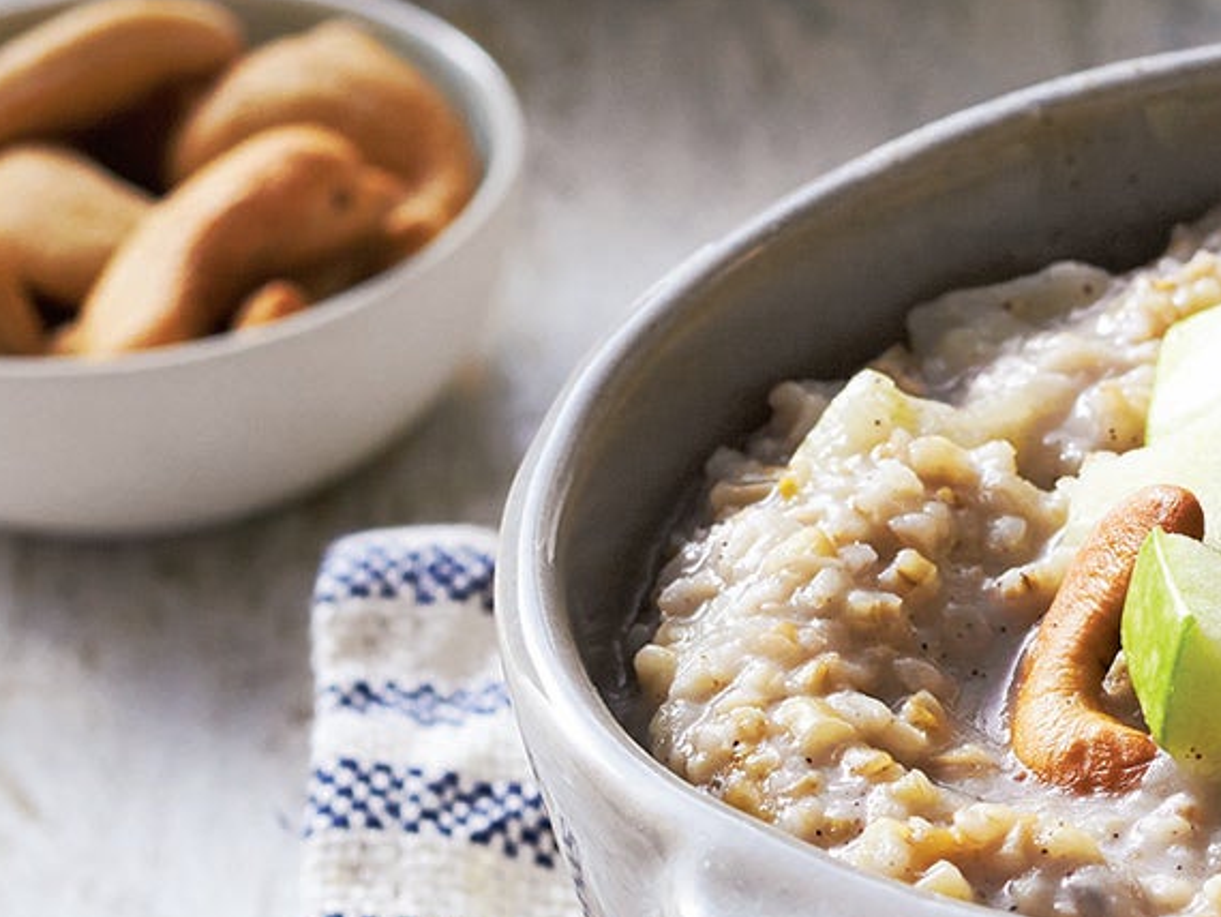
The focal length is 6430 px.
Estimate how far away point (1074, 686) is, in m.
0.412
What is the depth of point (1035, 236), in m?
0.462
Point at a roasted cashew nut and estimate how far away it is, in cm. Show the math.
Position in the image: (232, 238)
Edge pixels: (73, 339), (360, 159)
Apparent size = sqrt((360 - 73)**2 + (339 - 159)**2) = 339 px
True size ~ 2.9 cm
Distance from the camera = focal length * true size / apparent size = 6430 * 2.9 / 339 = 55.0 cm
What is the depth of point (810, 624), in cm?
41.6
